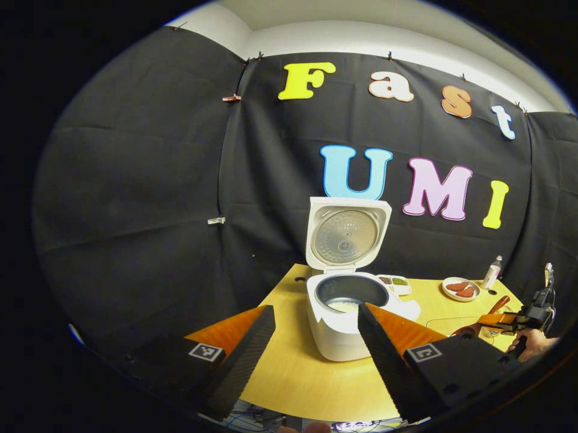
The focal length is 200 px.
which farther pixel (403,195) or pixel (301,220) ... pixel (301,220)
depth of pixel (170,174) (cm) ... 65.3
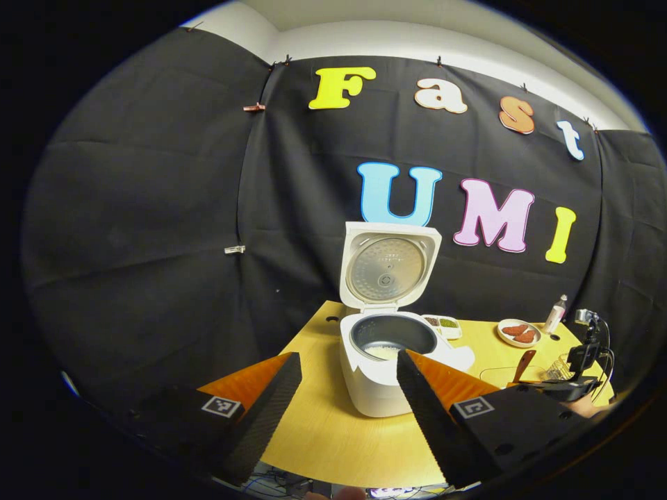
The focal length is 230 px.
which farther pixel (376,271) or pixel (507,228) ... pixel (507,228)
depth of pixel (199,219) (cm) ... 69.4
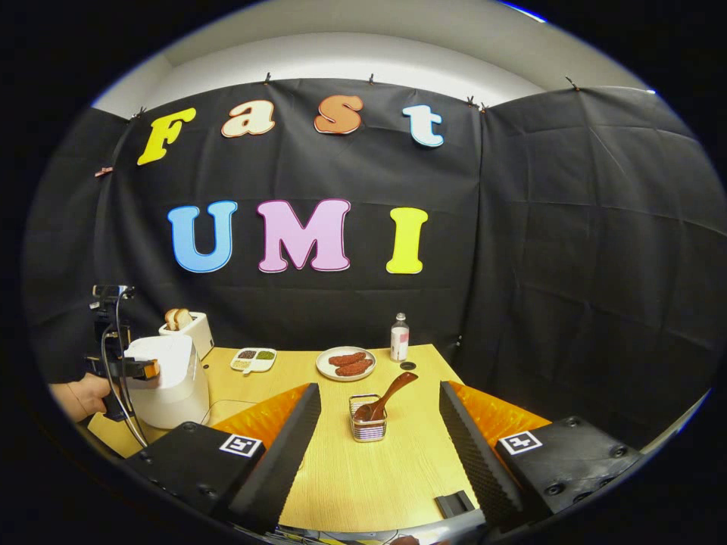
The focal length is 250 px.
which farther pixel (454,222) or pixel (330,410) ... pixel (454,222)
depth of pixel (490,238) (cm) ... 96.8
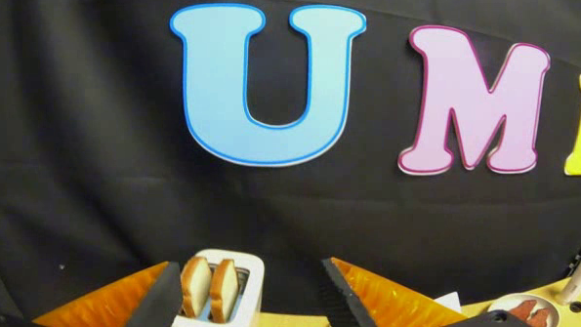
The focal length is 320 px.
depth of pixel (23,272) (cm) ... 51.9
